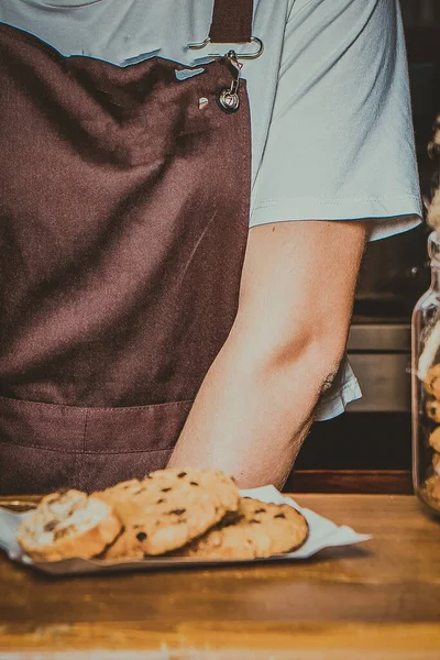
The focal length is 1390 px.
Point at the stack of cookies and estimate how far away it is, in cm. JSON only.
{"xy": [162, 521], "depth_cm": 76.9}
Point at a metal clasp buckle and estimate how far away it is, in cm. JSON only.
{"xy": [238, 56], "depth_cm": 107.3}
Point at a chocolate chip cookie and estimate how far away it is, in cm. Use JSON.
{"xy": [168, 509], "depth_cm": 78.3}
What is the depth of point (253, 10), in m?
1.078
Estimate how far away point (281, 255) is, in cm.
102.0
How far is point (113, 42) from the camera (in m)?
1.099
